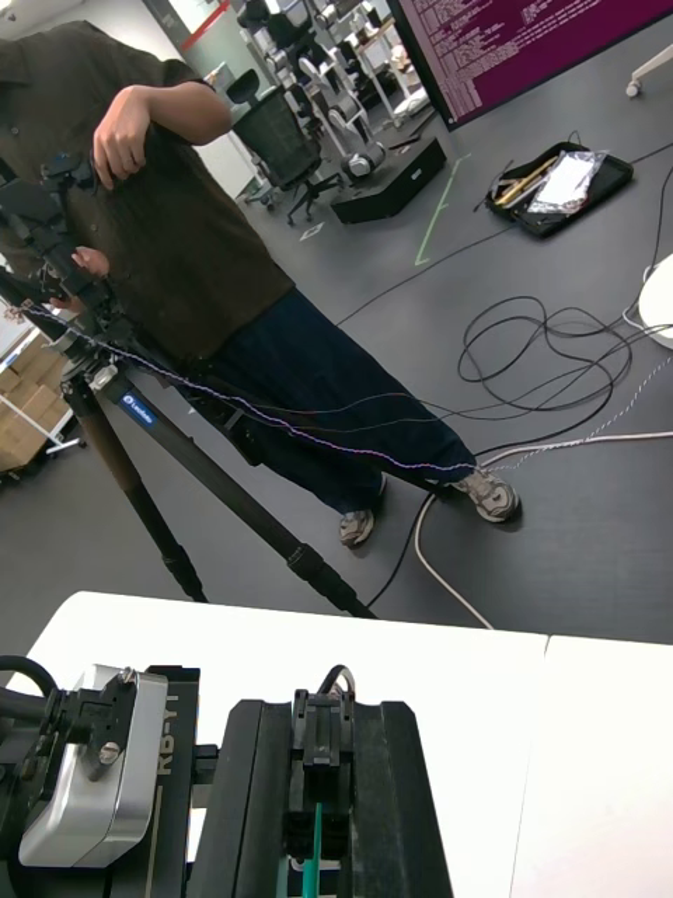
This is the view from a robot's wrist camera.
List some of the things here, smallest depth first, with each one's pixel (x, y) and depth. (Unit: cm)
- black tripod: [35, 213], 68.8 cm
- large monitor: [471, 58], 132.0 cm
- gray sneaker: [494, 498], 147.5 cm
- gray sneaker: [355, 528], 174.2 cm
- black tray: [613, 174], 215.3 cm
- silver plastic bag: [564, 190], 225.2 cm
- black platform box: [404, 173], 330.9 cm
- black office chair: [269, 128], 399.5 cm
- cardboard box: [52, 378], 429.7 cm
- cardboard box: [58, 409], 431.7 cm

